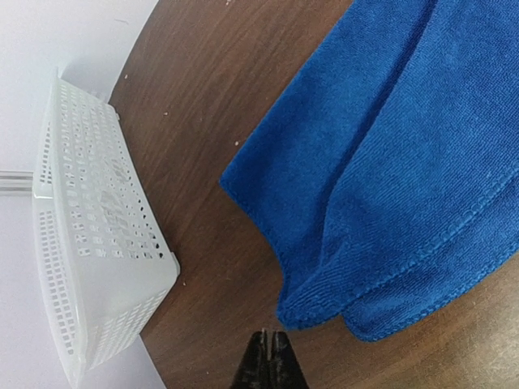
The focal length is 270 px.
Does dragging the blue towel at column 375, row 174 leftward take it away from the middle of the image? No.
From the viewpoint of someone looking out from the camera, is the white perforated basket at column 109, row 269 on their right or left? Left.
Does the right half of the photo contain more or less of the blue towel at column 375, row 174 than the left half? More.
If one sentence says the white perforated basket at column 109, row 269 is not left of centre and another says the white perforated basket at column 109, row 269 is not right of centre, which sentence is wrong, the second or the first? The first.
